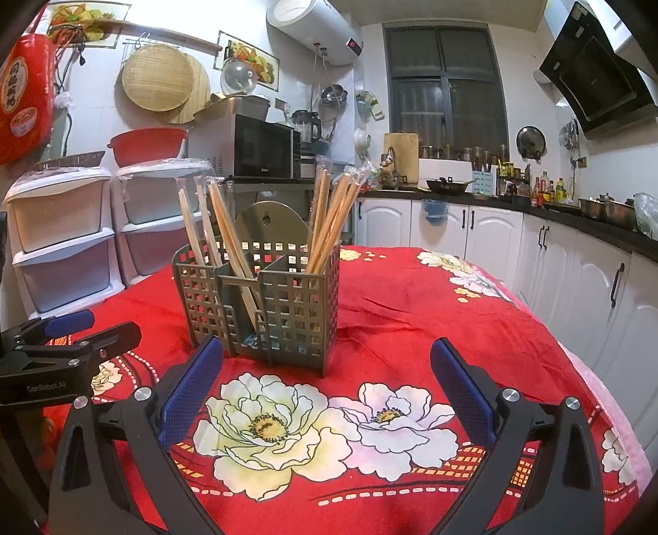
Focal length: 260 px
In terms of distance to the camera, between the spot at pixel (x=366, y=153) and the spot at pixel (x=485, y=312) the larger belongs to the spot at pixel (x=366, y=153).
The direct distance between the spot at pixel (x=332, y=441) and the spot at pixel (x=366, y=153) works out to 2.382 m.
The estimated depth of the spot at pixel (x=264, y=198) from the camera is 1.550 m.
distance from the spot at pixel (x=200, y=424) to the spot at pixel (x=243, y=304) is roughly 0.134 m
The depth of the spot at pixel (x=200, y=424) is 0.162 m.
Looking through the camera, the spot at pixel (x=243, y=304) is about 0.261 m away.
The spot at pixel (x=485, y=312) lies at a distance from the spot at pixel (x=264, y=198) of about 1.471 m.
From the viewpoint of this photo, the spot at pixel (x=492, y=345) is 0.253 m away.
